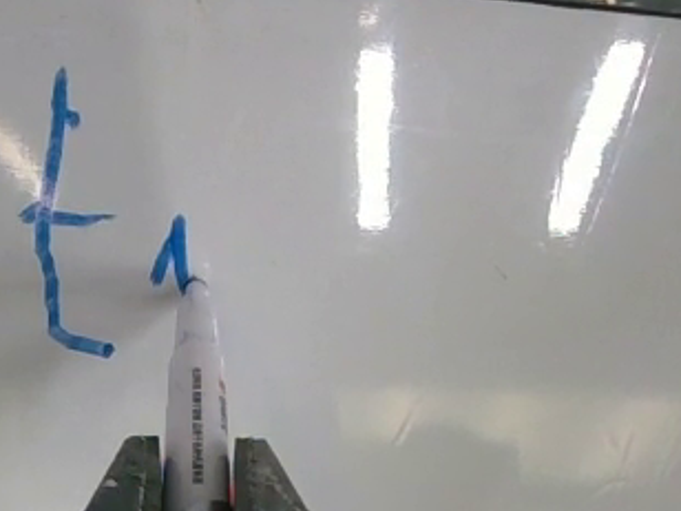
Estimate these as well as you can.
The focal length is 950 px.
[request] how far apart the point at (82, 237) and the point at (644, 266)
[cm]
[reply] 12.1 cm or so.
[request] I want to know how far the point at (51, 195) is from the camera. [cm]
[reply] Depth: 19.0 cm.
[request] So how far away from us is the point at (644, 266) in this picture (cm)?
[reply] Its depth is about 21.7 cm.
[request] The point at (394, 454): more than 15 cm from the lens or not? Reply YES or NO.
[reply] YES.
